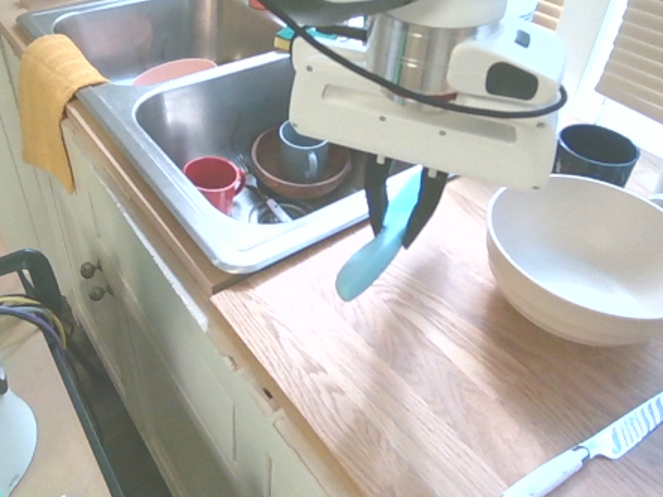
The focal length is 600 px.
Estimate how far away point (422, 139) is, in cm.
43.8
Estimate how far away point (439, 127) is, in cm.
42.7
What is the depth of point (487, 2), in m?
0.356
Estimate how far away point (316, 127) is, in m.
0.477
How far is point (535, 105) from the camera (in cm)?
37.8
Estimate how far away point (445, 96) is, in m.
0.404
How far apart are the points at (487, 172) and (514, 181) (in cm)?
1.9
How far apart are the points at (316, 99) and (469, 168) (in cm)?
12.4
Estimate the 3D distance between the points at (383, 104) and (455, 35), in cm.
8.9
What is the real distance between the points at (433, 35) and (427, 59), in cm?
1.6
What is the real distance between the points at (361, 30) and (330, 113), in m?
0.068
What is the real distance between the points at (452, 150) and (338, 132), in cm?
8.7
